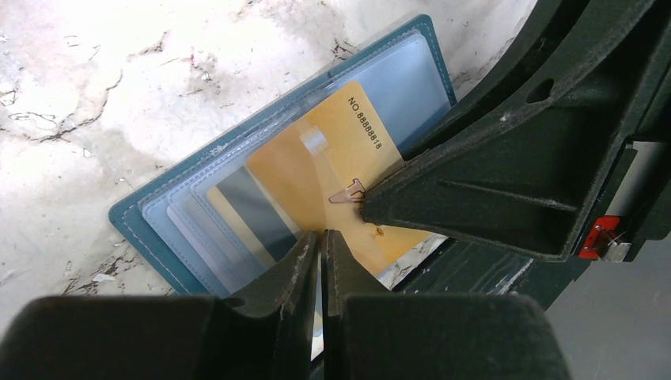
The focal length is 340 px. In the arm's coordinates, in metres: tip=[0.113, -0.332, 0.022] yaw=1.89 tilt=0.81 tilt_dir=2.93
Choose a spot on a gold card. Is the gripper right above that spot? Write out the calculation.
Gold card: at (331, 154)
Where the gripper would land: (309, 229)
Offset right in the picture ≈ 0.005 m
Offset up in the picture ≈ 0.035 m
Picture right, in the arm's axes = (cos(yaw), sin(yaw)) = (cos(1.89), sin(1.89)) = (-0.314, 0.949)
Picture up, in the arm's axes = (-sin(yaw), cos(yaw)) = (-0.949, -0.314)
Move = offset right · picture right + offset up · picture up = 0.005 · (-0.314, 0.949) + 0.035 · (-0.949, -0.314) = (-0.035, -0.006) m
Goal = tip + move = (0.113, -0.332) + (-0.035, -0.006) = (0.078, -0.338) m
Distance to move = √((-0.035)² + (-0.006)²) = 0.036 m
Lined up (within 0.02 m)? 0.036 ≥ 0.02, so no
